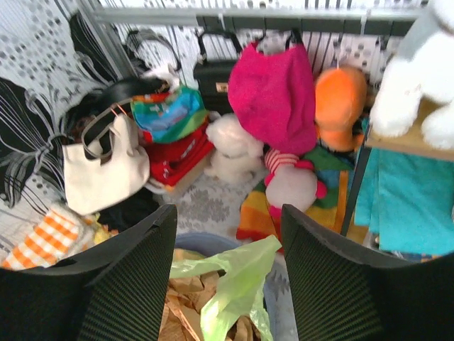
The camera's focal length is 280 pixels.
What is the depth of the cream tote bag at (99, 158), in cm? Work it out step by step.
Physical size ~ 21.6 cm
Edges: (86, 127), (117, 202)
Size in the image = sqrt((117 - 86)**2 + (202 - 127)**2) = 81 px
Depth = focal length * physical size / size in the image = 280 * 21.6 / 81 = 74.7 cm
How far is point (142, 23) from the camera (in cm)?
69.8
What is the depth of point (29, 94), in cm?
70.2
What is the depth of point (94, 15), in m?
0.75
